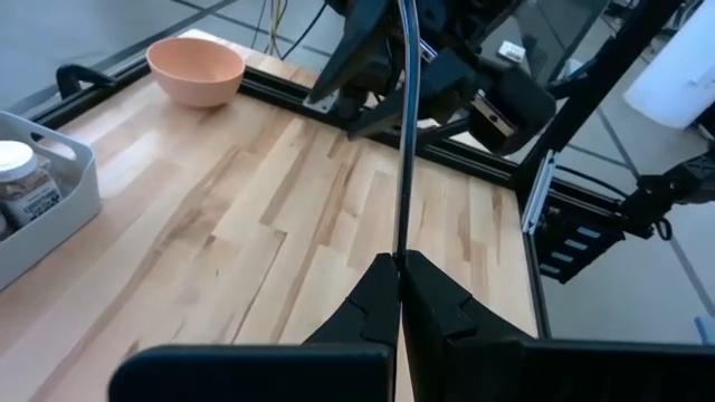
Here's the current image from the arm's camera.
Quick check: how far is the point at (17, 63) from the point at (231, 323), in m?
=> 2.474 m
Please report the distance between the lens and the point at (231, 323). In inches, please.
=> 15.2 in
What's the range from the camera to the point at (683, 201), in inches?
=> 24.7 in
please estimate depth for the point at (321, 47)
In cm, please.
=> 299.6 cm
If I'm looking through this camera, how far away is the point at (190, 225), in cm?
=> 45.7 cm
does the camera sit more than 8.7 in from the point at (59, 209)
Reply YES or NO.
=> YES
